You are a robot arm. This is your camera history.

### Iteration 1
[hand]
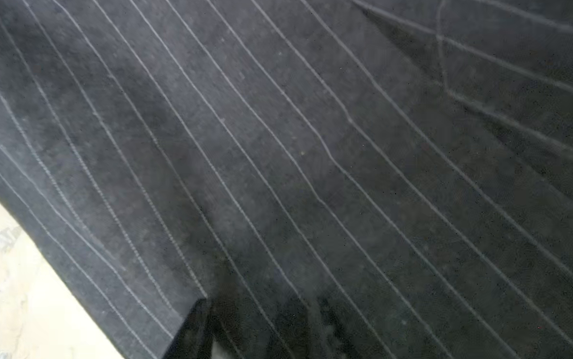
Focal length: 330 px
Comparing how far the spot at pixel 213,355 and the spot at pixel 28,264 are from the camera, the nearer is the spot at pixel 213,355.
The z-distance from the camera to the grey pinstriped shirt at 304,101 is 101 mm.

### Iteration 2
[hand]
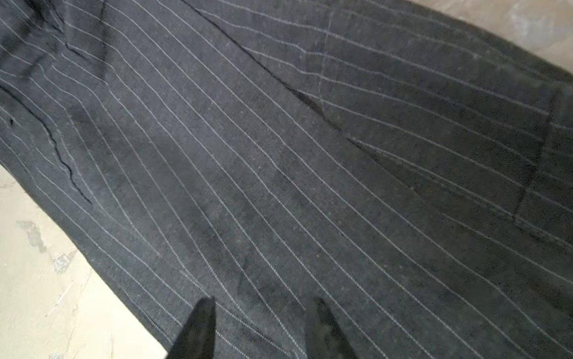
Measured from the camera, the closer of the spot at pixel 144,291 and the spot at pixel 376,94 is the spot at pixel 376,94.
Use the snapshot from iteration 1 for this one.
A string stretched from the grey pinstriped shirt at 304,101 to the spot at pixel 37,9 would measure 107 mm.
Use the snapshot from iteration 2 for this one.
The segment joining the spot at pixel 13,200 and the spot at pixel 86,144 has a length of 116 mm.

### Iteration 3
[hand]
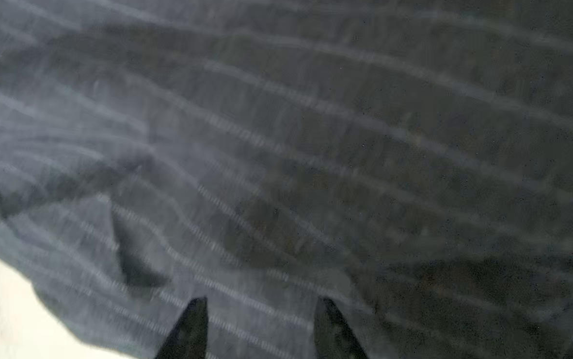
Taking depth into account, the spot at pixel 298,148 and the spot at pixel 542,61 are 60 mm apart.
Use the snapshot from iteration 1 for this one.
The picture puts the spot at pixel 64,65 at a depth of 108 mm.
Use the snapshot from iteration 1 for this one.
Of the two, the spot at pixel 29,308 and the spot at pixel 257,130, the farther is the spot at pixel 29,308.
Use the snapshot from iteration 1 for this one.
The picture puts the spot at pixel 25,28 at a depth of 110 mm.
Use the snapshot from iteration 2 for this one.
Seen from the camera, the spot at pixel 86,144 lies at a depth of 219 mm.
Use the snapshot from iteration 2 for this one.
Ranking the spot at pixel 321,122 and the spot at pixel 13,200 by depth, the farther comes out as the spot at pixel 13,200.
